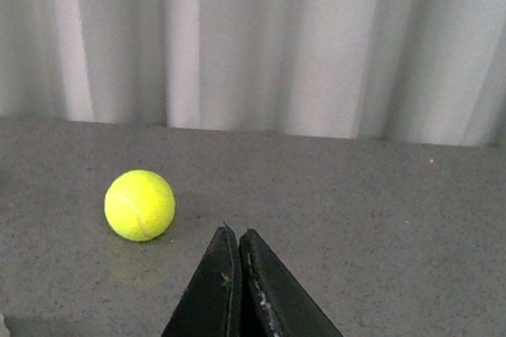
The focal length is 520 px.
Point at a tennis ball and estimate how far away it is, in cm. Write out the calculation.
Location: (139, 204)
Edges: (104, 206), (174, 206)
Span in pixels = 174 - 104 = 70 px
True span ~ 6.6 cm
Distance = focal length * true span / span in pixels = 520 * 6.6 / 70 = 49.0 cm
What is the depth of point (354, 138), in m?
0.687
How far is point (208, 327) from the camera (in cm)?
7.1
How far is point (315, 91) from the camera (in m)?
0.662
